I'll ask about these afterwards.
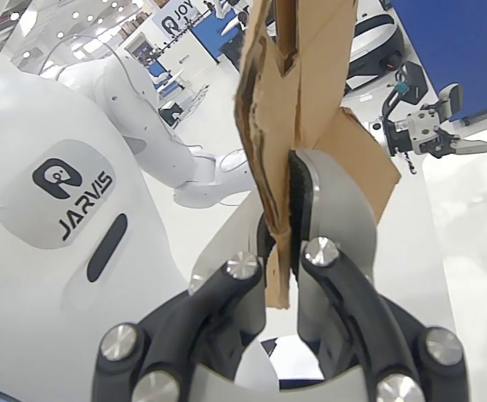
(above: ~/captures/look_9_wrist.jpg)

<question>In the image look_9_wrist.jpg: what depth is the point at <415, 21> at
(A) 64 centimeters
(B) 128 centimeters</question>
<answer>(B)</answer>
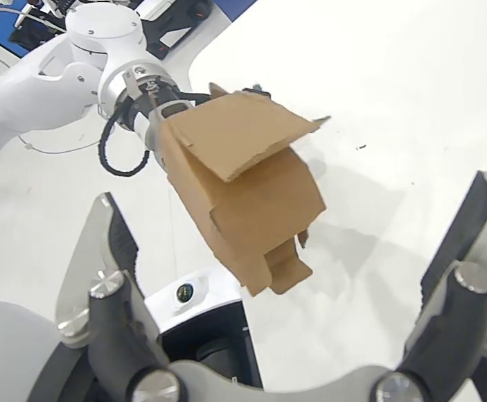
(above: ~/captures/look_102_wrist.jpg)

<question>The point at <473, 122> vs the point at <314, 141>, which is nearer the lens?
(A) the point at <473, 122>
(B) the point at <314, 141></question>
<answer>(A)</answer>
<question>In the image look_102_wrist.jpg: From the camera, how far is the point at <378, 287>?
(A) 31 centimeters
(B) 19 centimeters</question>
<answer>(A)</answer>
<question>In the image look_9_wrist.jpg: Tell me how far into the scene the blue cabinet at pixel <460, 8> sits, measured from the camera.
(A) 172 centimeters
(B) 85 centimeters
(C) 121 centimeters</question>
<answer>(C)</answer>
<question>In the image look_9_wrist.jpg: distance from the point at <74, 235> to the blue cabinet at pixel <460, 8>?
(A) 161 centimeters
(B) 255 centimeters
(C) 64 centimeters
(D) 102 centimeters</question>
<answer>(A)</answer>
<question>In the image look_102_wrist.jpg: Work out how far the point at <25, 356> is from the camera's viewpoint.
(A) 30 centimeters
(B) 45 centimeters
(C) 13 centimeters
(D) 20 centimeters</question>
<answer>(B)</answer>
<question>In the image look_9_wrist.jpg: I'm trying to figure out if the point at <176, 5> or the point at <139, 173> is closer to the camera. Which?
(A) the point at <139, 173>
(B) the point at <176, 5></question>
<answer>(A)</answer>
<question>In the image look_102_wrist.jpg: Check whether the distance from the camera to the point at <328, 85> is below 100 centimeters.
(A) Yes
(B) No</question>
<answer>(A)</answer>
